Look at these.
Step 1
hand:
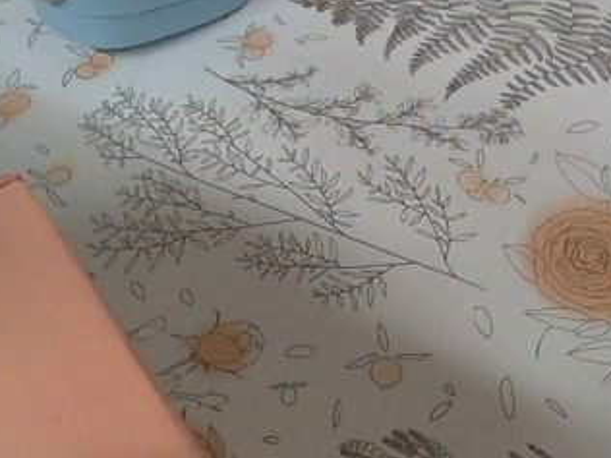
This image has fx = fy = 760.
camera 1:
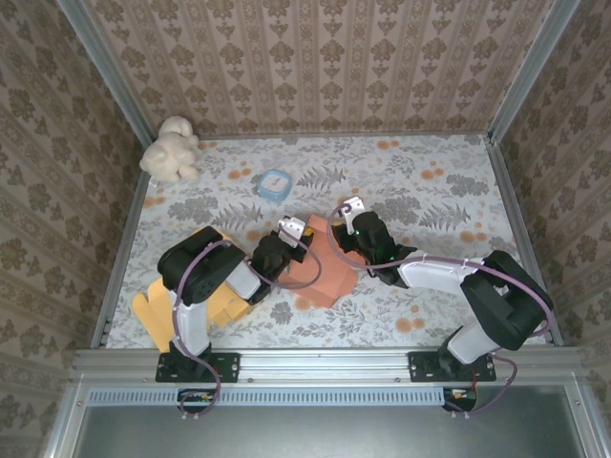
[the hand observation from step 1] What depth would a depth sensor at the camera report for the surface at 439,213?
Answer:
24.9 cm
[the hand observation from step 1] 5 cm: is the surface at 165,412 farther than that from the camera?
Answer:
yes
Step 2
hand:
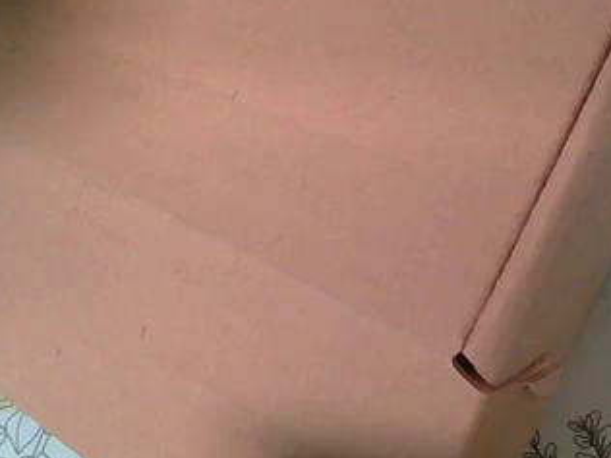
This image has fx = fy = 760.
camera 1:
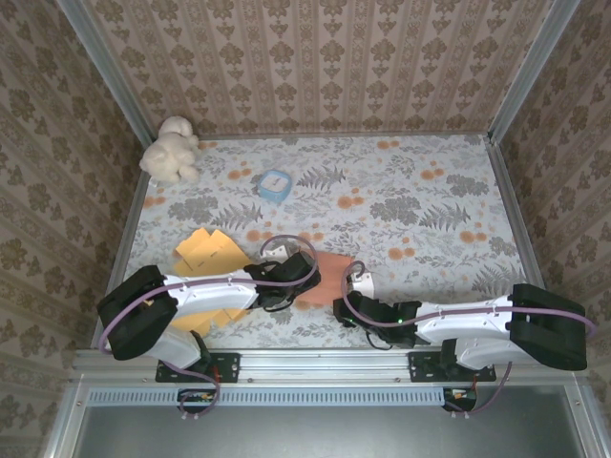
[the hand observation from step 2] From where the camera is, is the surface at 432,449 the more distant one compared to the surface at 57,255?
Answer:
no
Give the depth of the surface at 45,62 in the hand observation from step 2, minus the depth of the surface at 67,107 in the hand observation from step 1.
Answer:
-16.5 cm
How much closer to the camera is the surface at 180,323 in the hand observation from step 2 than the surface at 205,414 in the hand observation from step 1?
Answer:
10.7 cm
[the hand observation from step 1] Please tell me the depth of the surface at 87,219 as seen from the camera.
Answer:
25.4 cm
